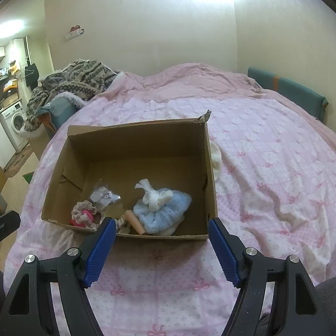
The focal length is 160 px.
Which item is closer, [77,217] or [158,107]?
[77,217]

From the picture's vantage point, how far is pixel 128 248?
244 mm

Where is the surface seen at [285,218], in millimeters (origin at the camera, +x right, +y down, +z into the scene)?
(236, 95, 244)

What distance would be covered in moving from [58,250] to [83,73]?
96.3 centimetres

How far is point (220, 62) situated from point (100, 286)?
1979 mm

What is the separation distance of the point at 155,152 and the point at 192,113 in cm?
39.9

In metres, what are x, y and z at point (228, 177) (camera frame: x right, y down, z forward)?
(0.145, 0.022, 0.364)

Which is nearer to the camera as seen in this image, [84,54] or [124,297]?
[124,297]

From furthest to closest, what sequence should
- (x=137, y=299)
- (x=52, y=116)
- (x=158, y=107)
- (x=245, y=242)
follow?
1. (x=158, y=107)
2. (x=52, y=116)
3. (x=245, y=242)
4. (x=137, y=299)

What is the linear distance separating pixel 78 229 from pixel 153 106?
77.1 centimetres

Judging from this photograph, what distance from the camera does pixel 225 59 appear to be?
1.403 m

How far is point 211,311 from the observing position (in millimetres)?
141

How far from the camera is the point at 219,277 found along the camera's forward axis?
18.3cm

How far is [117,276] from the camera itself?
0.205m

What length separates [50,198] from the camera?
22.9 centimetres

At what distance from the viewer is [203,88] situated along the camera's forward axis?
109.3 centimetres

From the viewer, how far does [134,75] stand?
1330 millimetres
